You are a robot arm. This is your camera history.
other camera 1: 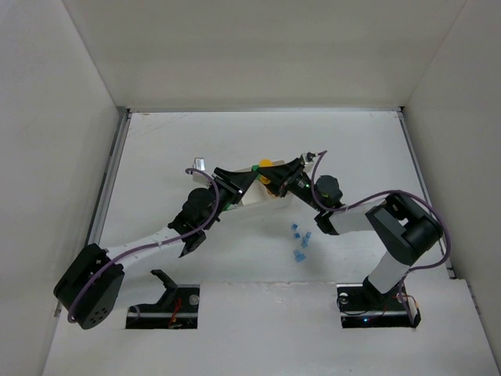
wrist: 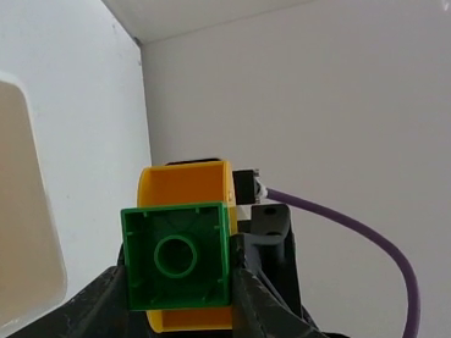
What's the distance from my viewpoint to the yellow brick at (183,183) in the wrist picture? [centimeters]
18.2 centimetres.
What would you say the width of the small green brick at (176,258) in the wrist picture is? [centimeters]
3.1 centimetres.
